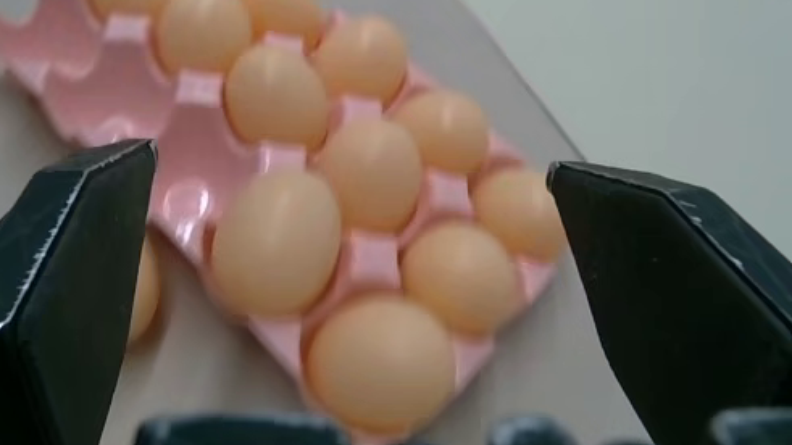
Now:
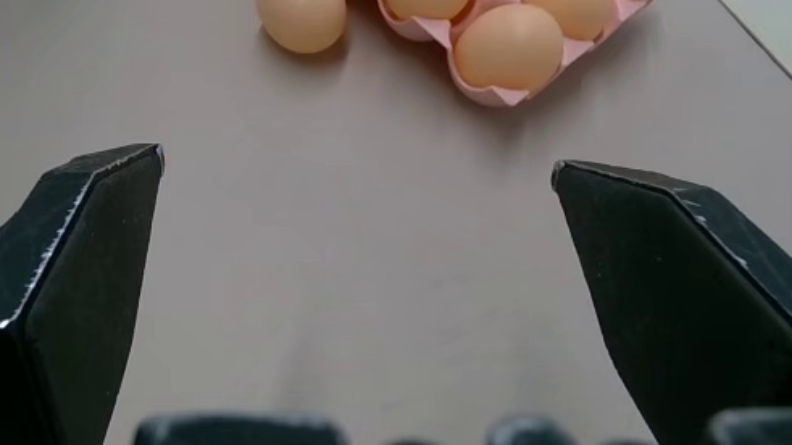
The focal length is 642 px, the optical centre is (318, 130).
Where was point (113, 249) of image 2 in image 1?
on the gripper
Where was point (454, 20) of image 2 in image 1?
[308, 308]
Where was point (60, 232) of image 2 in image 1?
on the gripper
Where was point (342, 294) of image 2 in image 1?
out of view
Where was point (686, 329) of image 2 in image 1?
on the gripper
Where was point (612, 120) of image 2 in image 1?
hidden
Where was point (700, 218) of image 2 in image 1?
on the gripper
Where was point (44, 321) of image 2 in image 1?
on the gripper
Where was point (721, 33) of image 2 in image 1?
hidden
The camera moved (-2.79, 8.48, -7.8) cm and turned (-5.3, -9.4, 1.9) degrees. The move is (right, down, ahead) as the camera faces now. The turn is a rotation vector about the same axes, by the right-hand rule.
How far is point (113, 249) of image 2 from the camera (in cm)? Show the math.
Match in image 1: it moves with the camera, so can't triangulate
Estimated depth ~ 7.8 cm
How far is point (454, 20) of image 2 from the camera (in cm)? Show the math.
Match in image 1: (308, 308)
Lens distortion: small
Without the rotation = (308, 308) rotated by (5.3, 9.4, -1.9) degrees = (418, 246)
Parallax in y = 246 - 20 = 226 px
Pixels from centre = 246 - 130 = 116 px
Depth = (focal length * move down - pixels from centre * move ahead) / parallax = (642 * 8.48 - 116 * (-7.8)) / 226 = (5444.16 - (-904.8)) / 226 = 6348.96 / 226 = 28.1 cm
